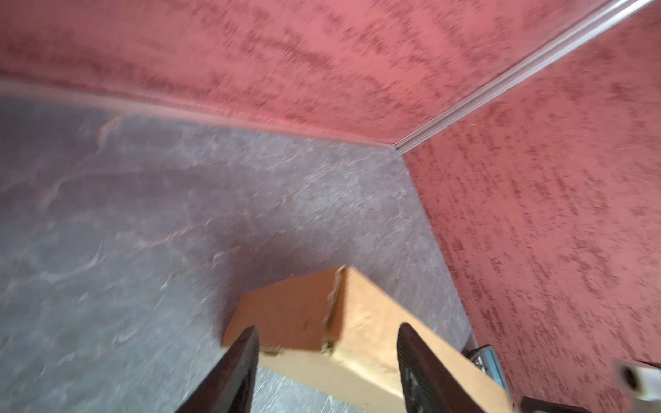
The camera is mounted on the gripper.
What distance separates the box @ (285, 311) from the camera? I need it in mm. about 176 mm
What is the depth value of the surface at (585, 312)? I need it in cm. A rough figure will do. about 54 cm
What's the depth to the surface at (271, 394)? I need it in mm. about 249 mm
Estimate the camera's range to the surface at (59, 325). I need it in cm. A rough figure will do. about 17 cm
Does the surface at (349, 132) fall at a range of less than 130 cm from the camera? yep
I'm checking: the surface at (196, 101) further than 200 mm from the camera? yep
